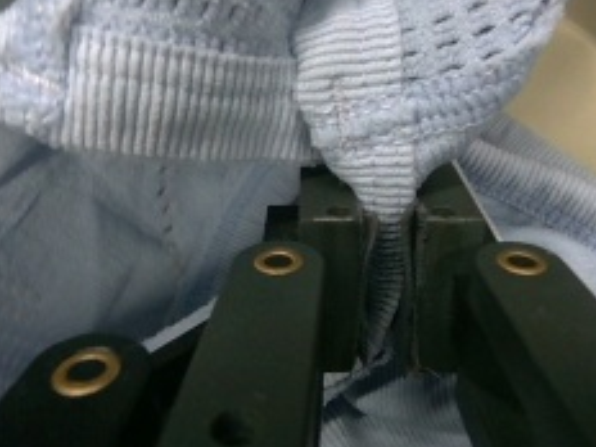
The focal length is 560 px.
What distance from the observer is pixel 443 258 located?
79mm

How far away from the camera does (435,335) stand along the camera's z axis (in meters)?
0.08

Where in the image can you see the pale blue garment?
(165,83)

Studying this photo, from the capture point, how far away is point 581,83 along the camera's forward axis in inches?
5.07

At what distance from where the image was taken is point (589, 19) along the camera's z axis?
0.12 meters

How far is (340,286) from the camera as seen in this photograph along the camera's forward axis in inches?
3.19
